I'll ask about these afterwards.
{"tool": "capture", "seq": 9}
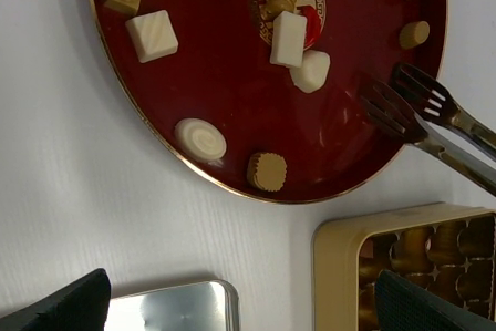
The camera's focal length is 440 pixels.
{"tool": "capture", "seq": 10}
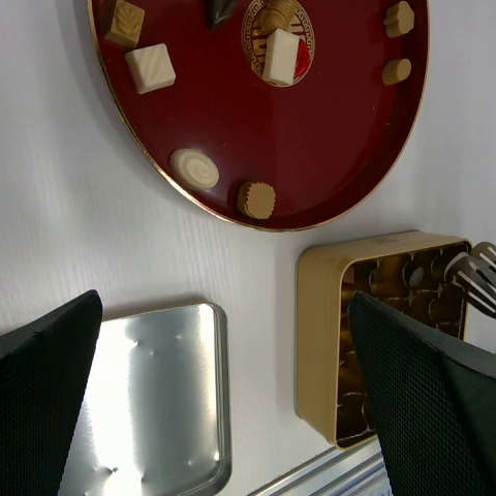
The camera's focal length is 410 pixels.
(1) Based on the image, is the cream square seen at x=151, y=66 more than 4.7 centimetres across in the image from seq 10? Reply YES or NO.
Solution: NO.
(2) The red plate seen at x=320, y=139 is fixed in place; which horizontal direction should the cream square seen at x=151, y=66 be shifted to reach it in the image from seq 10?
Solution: right
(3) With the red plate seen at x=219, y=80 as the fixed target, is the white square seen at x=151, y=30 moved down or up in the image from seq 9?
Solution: down
